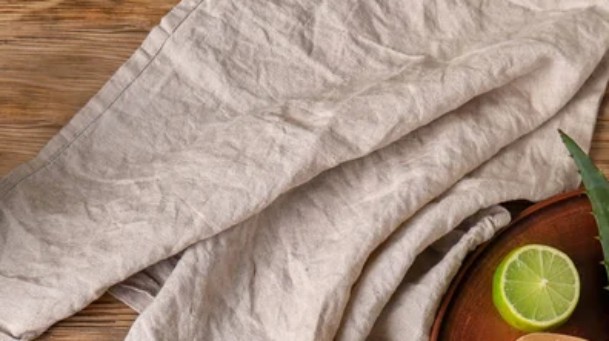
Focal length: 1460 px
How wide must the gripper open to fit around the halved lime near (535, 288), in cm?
5.0
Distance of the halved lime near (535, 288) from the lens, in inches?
32.8
